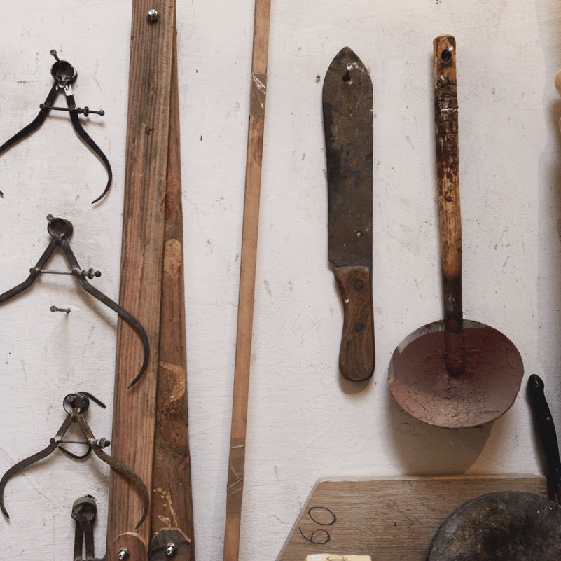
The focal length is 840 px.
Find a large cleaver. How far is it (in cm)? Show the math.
Pixel: (350, 206)
Edges: (345, 47), (358, 379)
Apparent span = √((358 − 345)² + (379 − 47)²) = 332 px
Physical span ≈ 45.4 cm
Depth = focal length × physical span ÷ apparent span = 840 × 45.4 ÷ 332 = 114.9 cm
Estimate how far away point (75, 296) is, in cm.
114.2
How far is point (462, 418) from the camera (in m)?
1.132
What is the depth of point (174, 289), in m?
1.139
